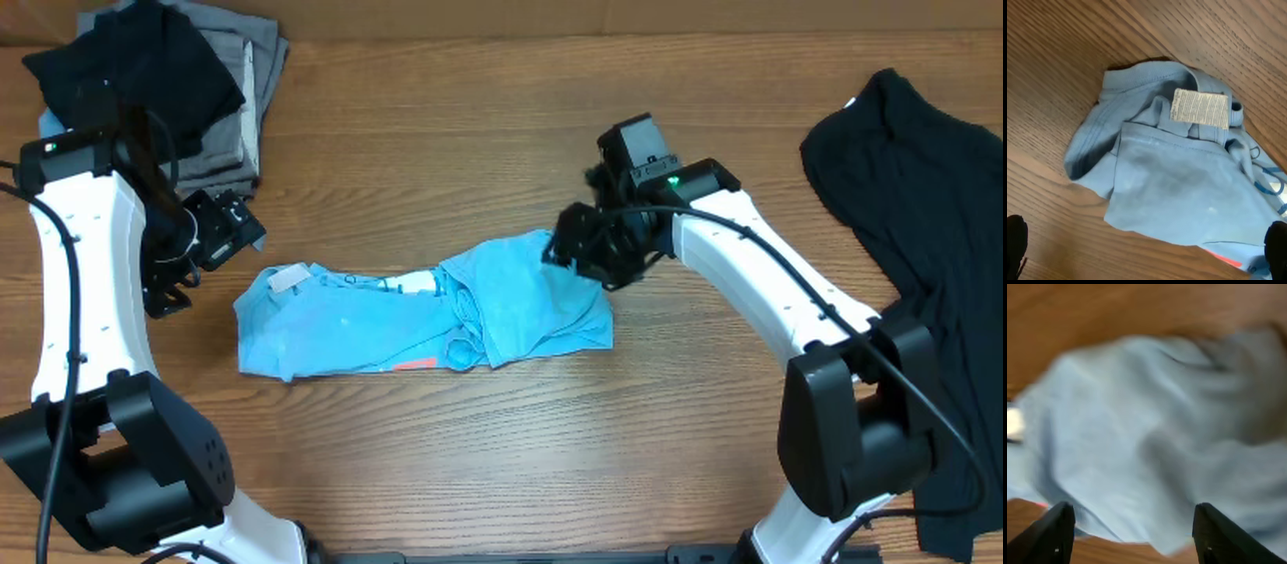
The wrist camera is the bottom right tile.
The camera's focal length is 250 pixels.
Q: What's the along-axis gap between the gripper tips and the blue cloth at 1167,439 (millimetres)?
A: 69
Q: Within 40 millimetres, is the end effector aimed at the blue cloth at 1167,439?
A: yes
